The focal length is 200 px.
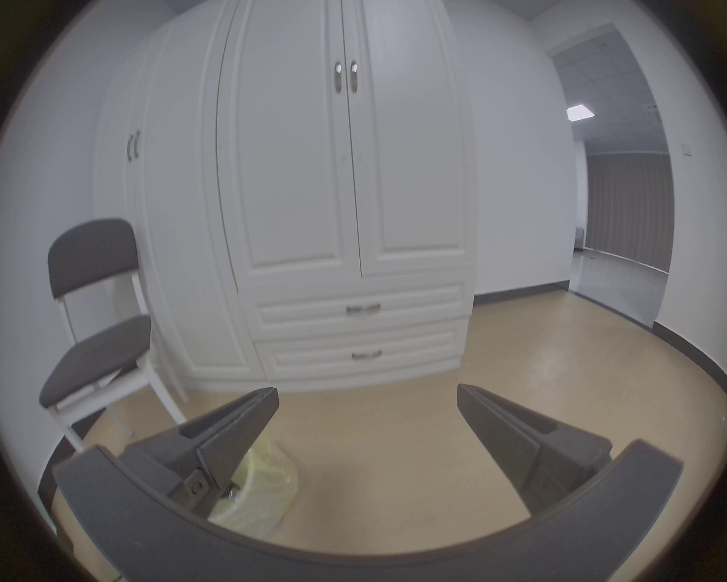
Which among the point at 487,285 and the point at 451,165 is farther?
the point at 487,285

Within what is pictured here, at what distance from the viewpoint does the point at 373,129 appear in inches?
17.80

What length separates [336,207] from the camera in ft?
1.703

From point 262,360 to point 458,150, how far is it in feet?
3.177

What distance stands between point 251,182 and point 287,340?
1.657 feet

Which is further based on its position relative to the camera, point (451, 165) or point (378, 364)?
point (378, 364)

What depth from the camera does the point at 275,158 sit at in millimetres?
451

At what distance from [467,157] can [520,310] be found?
121.0 centimetres

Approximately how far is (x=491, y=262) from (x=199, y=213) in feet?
5.202

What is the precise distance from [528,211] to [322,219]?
1489mm

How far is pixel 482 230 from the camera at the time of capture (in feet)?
3.705

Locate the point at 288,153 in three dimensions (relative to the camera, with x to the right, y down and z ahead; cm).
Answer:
(-20.7, -38.1, 45.2)

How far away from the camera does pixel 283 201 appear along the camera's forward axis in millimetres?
497

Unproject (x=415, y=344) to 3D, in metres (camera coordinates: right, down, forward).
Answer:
(0.190, 0.195, 0.693)

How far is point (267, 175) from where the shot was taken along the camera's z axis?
1.526ft

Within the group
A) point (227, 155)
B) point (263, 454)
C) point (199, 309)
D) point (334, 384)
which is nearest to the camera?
point (263, 454)

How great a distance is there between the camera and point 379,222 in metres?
0.545

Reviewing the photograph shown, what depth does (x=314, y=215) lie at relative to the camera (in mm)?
520

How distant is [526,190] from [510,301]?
858 millimetres

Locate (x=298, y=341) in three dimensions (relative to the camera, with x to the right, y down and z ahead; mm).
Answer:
(-221, 171, 640)

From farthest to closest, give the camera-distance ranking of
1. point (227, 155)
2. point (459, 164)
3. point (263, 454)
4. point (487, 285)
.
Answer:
point (487, 285) → point (459, 164) → point (227, 155) → point (263, 454)

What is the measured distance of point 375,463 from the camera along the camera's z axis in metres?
0.443

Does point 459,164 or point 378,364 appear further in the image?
point 378,364
